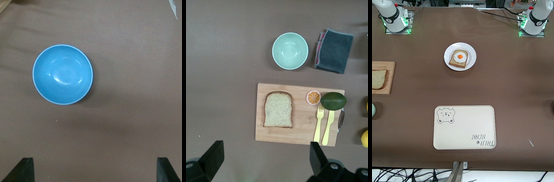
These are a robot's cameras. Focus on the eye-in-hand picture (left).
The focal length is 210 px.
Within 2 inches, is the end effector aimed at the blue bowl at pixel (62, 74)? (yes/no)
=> no
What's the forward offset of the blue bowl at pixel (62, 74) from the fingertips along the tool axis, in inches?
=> approximately 13.5 inches
